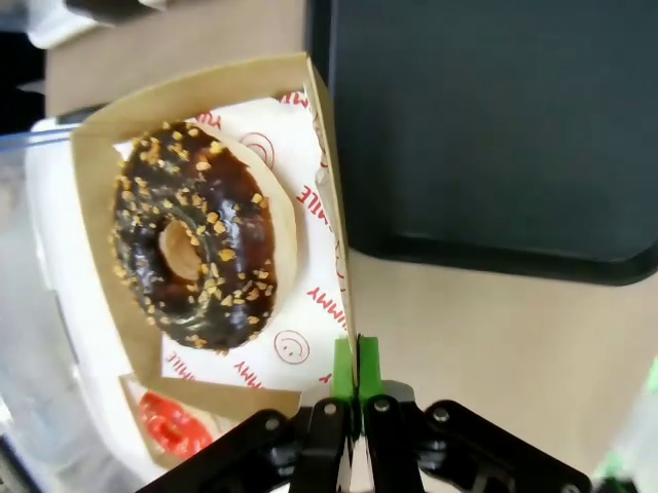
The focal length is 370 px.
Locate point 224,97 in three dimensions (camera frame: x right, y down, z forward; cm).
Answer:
(-3.9, -5.8, 12.7)

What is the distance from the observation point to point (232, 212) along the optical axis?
116 millimetres

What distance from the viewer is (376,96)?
0.708 ft

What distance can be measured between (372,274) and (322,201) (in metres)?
0.126

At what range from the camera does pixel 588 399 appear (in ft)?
0.777

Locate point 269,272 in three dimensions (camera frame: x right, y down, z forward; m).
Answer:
(-0.020, 0.007, 0.125)

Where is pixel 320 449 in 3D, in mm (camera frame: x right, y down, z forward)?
(-2, 48, 82)

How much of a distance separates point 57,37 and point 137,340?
30.5 cm

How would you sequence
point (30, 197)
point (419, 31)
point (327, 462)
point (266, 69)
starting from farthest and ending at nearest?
point (30, 197)
point (419, 31)
point (266, 69)
point (327, 462)

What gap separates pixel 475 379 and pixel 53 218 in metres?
0.434

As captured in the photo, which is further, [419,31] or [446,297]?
[446,297]

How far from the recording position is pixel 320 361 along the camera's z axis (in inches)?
6.21

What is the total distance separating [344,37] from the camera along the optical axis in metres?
0.208

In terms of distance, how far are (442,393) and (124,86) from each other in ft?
1.197

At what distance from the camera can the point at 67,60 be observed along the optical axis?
27.2 cm

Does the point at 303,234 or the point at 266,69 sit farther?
the point at 303,234

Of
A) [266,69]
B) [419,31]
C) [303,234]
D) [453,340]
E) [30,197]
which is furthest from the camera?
[30,197]

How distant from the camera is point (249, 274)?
0.398 feet

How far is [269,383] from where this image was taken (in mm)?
168

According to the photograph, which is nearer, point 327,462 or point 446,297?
point 327,462

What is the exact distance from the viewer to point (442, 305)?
0.247 metres

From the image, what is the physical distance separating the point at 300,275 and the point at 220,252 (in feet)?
0.129

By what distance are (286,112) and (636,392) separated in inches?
13.38
